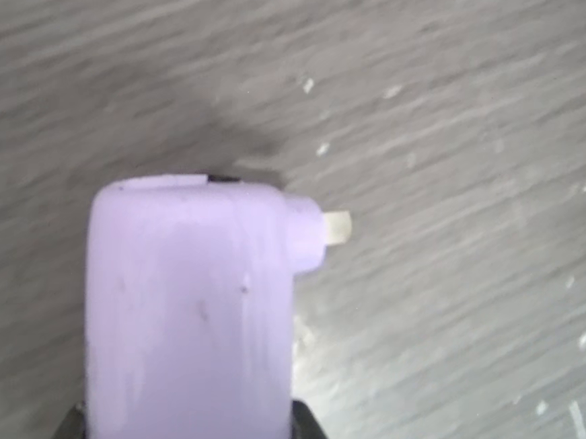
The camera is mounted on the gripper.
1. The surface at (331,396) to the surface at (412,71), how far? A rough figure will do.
0.08 meters
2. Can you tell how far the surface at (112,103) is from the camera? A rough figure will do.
0.09 meters
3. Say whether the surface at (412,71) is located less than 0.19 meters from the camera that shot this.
yep
